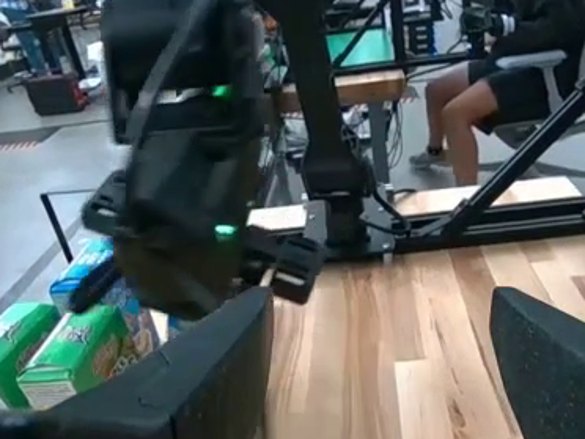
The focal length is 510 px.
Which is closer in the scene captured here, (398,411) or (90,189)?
(398,411)

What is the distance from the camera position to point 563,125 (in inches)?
23.24

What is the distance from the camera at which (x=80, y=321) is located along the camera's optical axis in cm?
38.5

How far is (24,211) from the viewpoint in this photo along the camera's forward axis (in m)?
3.393

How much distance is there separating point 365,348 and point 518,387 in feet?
1.554

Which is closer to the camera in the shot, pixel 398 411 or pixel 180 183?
pixel 180 183

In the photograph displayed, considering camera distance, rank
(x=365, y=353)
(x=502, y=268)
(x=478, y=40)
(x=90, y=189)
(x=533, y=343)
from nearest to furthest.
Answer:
(x=533, y=343)
(x=365, y=353)
(x=502, y=268)
(x=478, y=40)
(x=90, y=189)

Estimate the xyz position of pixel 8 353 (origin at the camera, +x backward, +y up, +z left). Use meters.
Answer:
(-0.371, -0.093, 0.195)

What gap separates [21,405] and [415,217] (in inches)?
21.10

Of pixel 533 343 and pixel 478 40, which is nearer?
pixel 533 343

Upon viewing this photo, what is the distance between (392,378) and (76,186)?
346.2cm

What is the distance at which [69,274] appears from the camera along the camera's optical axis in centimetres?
44.6

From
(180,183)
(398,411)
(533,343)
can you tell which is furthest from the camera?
(398,411)

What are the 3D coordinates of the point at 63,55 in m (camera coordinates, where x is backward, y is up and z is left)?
(-5.375, 1.652, 2.293)

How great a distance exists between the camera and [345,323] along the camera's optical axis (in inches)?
23.29

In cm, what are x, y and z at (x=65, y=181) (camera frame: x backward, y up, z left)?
(-371.3, 26.3, 157.2)

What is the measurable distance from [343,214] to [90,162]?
3.653 m

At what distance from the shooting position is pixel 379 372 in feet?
1.686

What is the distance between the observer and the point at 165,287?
0.285 m

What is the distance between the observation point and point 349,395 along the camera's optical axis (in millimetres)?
495

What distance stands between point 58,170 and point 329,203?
3708mm

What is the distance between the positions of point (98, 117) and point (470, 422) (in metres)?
5.191

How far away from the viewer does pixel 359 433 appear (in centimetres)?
45.4
